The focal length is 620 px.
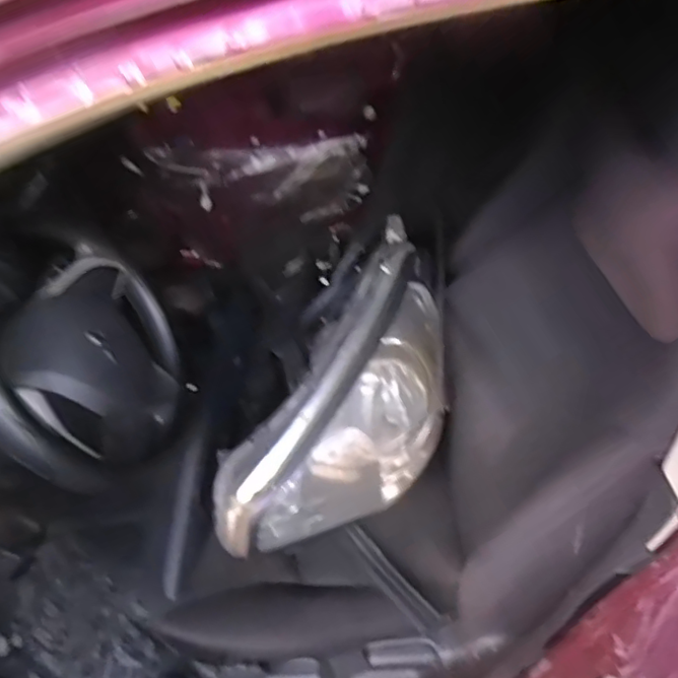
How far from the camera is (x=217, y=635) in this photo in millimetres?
858

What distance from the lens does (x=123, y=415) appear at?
0.797 metres

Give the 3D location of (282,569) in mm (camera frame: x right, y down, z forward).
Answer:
(-83, 339, 914)

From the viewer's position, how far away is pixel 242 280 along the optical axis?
129.4 centimetres

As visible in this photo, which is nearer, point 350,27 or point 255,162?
point 350,27

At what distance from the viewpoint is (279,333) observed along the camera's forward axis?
117.1 centimetres

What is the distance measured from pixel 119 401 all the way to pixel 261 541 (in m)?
0.286

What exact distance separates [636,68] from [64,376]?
2.787 ft

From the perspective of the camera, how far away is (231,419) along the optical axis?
3.526 feet

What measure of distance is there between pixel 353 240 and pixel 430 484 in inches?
20.99

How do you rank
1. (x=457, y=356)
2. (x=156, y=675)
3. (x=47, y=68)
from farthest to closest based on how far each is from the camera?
(x=156, y=675) > (x=457, y=356) > (x=47, y=68)

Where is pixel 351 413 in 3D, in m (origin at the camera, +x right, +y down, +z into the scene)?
(0.021, 0.125, 1.044)

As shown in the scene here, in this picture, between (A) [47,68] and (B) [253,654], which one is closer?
(A) [47,68]

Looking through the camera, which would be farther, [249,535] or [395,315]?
[395,315]

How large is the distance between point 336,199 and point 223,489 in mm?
1023

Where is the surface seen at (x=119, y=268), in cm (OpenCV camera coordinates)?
(-31.4, -10.1, 89.0)

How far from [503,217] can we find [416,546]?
2.094 ft

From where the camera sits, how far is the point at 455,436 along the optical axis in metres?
0.966

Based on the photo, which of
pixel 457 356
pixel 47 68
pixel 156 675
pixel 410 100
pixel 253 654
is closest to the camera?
pixel 47 68

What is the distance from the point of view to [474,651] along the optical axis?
869 mm

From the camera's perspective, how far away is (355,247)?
48.96 inches

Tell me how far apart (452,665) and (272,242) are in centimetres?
116.4

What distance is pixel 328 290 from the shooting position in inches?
45.31
